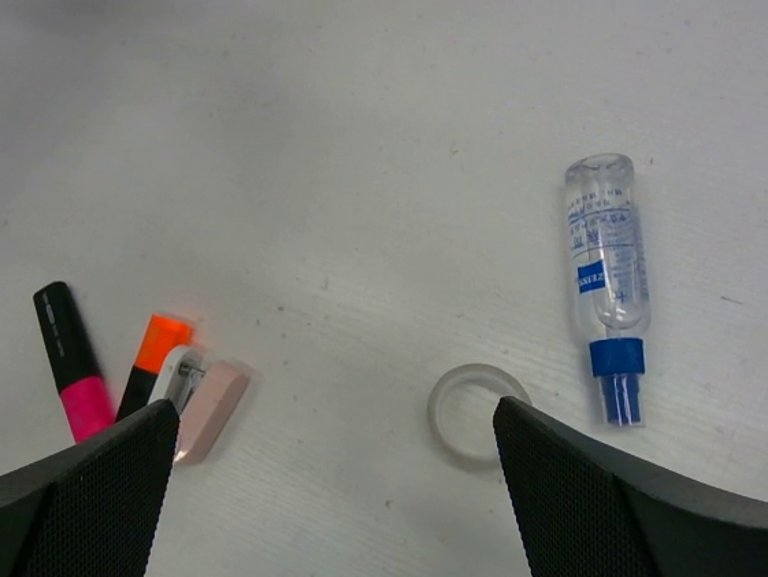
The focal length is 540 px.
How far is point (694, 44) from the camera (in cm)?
28.8
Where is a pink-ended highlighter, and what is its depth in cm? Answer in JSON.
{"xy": [71, 359], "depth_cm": 32.0}
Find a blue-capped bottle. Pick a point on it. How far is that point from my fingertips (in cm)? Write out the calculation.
Where the fingertips would meet: pixel (335, 402), depth: about 14.9 cm
Blue-capped bottle: pixel (611, 281), depth: about 24.5 cm
Forward = object depth - fingertip depth = 24.5 - 14.9 = 9.6 cm
Right of the fingertips: about 12.5 cm
Down from the fingertips: about -4.3 cm
Total distance = sqrt(forward^2 + right^2 + down^2) = sqrt(9.6^2 + 12.5^2 + (-4.3)^2) = 16.3 cm
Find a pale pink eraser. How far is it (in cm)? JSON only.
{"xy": [210, 409], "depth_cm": 28.5}
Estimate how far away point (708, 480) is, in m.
0.245
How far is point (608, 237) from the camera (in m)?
0.248
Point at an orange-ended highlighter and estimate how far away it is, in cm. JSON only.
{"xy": [155, 354], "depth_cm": 30.7}
